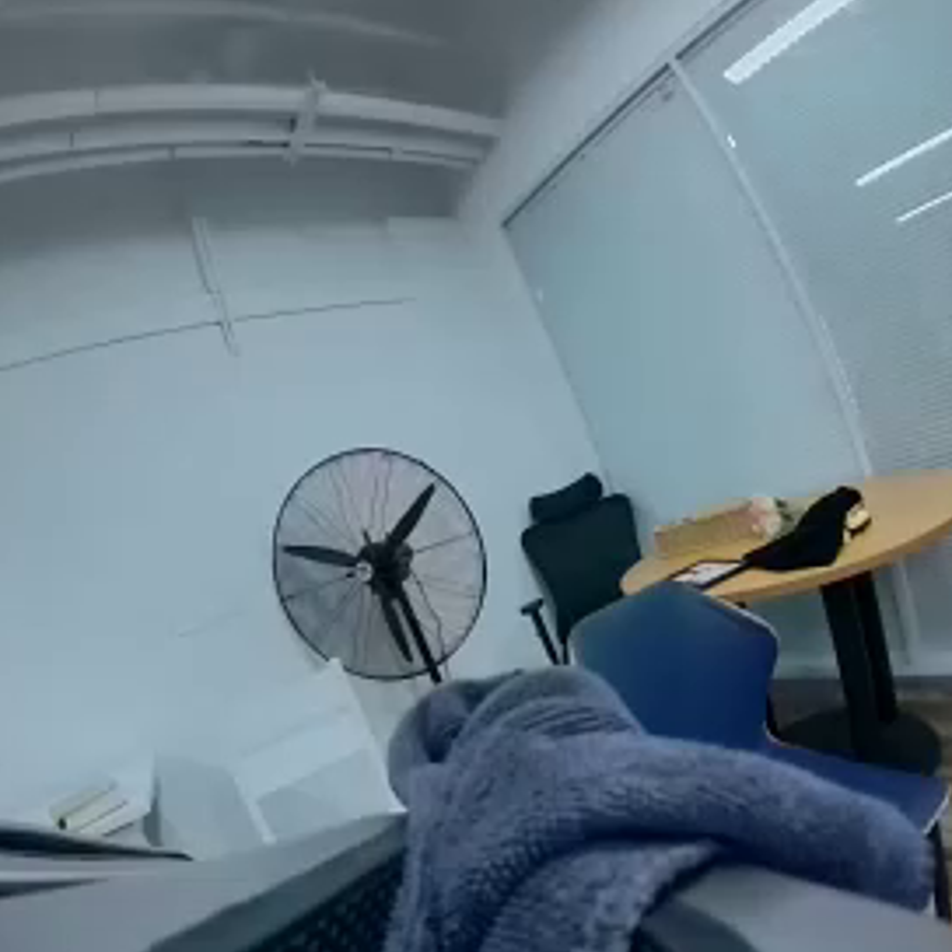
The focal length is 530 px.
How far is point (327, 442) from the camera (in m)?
1.953
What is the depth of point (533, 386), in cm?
239.8
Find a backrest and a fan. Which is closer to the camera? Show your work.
Backrest: at (687, 659), depth ≈ 91.8 cm
Fan: at (376, 547), depth ≈ 165.8 cm
Depths: 91.8 < 165.8
Closer: backrest
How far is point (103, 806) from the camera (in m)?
1.052
